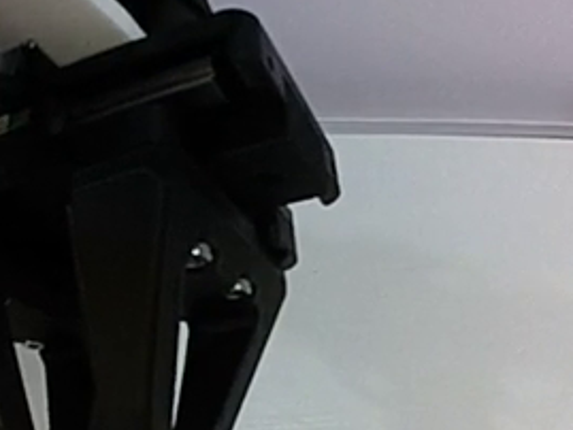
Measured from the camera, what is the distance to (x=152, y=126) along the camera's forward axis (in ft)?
0.426

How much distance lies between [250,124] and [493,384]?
0.417 m

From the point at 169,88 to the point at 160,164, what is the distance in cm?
1.8

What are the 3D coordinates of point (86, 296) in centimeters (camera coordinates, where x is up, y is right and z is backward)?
(-1.4, -3.5, -12.5)

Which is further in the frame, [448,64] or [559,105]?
[559,105]

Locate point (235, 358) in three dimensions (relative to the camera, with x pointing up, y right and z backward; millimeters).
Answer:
(-32, -11, -158)

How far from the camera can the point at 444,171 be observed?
63.8 cm

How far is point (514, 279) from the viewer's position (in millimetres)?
568

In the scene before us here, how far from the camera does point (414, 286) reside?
1.809ft

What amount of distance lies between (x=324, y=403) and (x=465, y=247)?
18.9 cm

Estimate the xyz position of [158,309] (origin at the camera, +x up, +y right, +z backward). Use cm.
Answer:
(-1.6, -2.2, -12.2)

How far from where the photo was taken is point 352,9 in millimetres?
629

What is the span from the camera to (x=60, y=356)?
163mm

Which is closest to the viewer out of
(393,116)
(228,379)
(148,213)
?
(148,213)

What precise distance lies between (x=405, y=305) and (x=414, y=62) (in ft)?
0.866

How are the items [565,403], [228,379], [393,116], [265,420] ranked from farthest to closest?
[393,116] → [565,403] → [265,420] → [228,379]

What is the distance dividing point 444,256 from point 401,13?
226 millimetres

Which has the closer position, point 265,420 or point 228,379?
point 228,379

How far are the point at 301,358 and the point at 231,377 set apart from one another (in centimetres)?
34.8

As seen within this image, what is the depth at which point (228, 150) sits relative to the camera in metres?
0.144

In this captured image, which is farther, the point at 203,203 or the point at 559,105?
the point at 559,105

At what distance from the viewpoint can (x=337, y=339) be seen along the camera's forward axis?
1.674 feet

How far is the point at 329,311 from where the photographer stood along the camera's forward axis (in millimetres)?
526
